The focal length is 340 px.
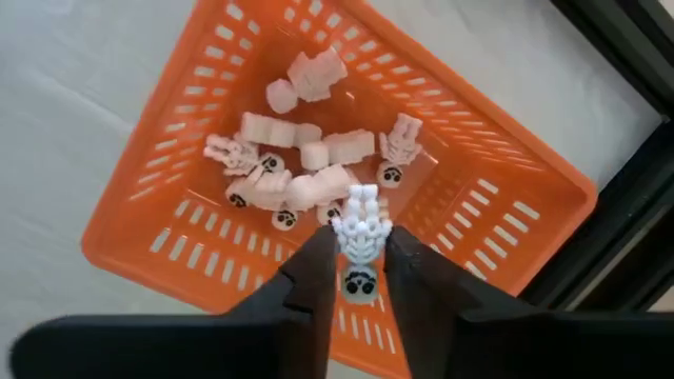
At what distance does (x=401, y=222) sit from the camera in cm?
18.2

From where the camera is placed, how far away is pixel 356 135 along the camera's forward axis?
0.498 ft

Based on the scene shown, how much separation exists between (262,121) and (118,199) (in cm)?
6.0

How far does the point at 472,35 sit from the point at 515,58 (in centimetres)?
2.6

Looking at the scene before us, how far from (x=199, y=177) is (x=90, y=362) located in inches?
5.05

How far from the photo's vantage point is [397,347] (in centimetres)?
16.1

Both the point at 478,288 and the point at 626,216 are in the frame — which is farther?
the point at 626,216

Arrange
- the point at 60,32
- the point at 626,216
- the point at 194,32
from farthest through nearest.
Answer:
the point at 626,216 → the point at 60,32 → the point at 194,32

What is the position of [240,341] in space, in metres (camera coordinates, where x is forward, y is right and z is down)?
(0.034, -0.009, 0.015)

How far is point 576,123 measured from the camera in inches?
7.21

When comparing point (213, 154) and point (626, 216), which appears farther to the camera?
point (626, 216)

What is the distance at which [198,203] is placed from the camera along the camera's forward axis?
157mm

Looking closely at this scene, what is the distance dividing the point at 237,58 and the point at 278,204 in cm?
6.2

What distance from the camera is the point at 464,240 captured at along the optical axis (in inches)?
6.63

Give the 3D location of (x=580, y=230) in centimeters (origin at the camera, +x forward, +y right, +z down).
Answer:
(19.9, 14.4, 2.4)

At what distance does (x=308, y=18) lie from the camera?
4.79 inches

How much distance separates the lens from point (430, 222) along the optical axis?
18.3 cm

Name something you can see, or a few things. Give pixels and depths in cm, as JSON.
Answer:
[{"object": "orange basket", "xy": [495, 215], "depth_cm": 16.0}, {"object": "white skeleton toy", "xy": [359, 237], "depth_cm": 10.1}]
